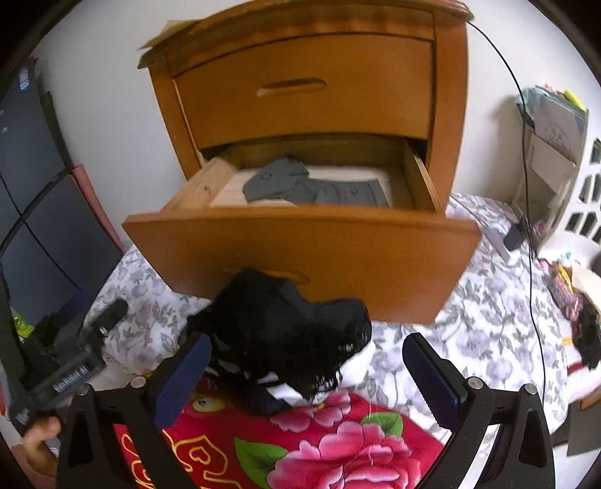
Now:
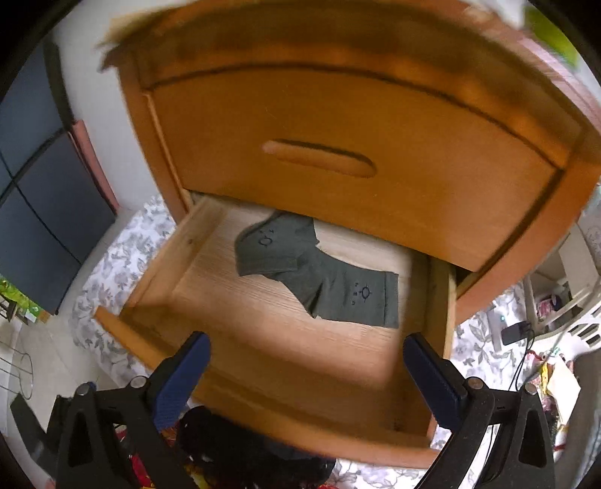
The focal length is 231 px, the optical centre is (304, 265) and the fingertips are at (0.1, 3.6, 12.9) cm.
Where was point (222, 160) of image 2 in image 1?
[229, 111]
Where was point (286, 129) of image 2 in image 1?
[268, 78]
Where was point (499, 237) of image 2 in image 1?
[423, 100]
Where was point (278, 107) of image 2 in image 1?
[262, 66]
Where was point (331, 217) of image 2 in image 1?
[307, 126]
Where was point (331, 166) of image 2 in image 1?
[298, 91]
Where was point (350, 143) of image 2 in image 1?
[306, 74]
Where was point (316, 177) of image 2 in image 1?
[291, 101]
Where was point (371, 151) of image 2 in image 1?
[319, 74]
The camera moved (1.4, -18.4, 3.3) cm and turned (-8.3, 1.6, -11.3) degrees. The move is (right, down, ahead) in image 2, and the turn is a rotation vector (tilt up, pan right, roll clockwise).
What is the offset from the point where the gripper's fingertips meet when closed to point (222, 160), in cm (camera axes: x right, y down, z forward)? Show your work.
Same point in image 1: (229, 111)
Lens distortion: too large to triangulate
Estimated depth ≈ 20.8 cm
Right of the camera ≈ -8.4 cm
Down from the camera ≈ -10.7 cm
Offset = (right, down, depth) - fingertips = (-8.4, -10.7, 20.8) - (0.1, 3.6, 12.9) = (-8.5, -14.3, 7.9) cm
Between the fingers? no
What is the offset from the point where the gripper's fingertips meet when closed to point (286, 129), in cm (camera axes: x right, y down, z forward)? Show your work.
Same point in image 1: (268, 78)
Lens distortion: too large to triangulate
Estimated depth ≈ 16.1 cm
Right of the camera ≈ -1.5 cm
Down from the camera ≈ -10.8 cm
Offset = (right, down, depth) - fingertips = (-1.5, -10.8, 16.1) - (0.1, 3.6, 12.9) = (-1.6, -14.4, 3.2) cm
Between the fingers? no
